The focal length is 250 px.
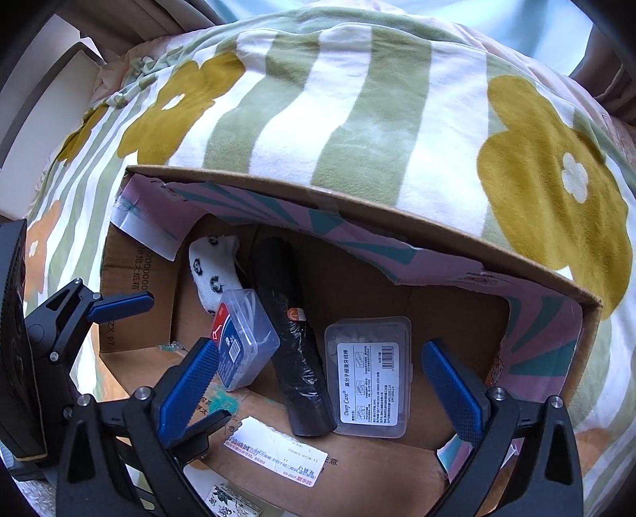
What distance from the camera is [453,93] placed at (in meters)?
0.175

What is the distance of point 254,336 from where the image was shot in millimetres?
145

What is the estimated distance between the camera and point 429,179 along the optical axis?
6.36 inches

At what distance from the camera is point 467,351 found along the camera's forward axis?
0.488 ft

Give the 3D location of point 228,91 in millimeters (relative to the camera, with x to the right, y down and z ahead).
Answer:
(-118, -235, 239)

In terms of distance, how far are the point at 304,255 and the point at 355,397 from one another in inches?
4.24

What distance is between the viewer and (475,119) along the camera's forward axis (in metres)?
0.167

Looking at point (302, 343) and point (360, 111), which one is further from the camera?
point (360, 111)

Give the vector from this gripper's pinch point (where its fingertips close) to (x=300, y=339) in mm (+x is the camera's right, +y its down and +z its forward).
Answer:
(-13, 8, 24)

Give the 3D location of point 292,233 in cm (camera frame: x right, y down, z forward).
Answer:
(-2.0, -2.9, 18.8)

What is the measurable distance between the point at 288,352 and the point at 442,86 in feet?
0.954

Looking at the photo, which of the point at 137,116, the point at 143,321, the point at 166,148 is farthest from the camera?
the point at 137,116

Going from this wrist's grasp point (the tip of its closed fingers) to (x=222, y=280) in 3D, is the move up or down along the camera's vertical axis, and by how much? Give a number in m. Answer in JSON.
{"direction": "up", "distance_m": 0.029}

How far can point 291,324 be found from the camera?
0.154m

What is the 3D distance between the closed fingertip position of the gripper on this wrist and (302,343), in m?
0.029

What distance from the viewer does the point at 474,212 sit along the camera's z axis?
0.152 metres

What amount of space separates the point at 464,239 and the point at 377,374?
102mm

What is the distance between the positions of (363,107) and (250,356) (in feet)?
0.761

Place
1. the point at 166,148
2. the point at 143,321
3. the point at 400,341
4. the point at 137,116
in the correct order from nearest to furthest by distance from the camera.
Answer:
the point at 400,341 < the point at 143,321 < the point at 166,148 < the point at 137,116

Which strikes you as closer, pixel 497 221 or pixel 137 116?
pixel 497 221

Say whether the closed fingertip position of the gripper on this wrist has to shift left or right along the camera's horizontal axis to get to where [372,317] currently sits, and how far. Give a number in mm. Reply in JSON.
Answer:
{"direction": "right", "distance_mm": 37}

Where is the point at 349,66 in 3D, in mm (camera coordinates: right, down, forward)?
(35, -236, 208)

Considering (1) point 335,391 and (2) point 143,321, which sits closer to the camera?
(1) point 335,391

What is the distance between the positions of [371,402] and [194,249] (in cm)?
16.7

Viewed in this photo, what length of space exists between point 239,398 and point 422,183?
0.216 m

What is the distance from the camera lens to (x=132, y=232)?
0.491ft

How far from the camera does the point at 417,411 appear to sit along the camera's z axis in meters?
0.152
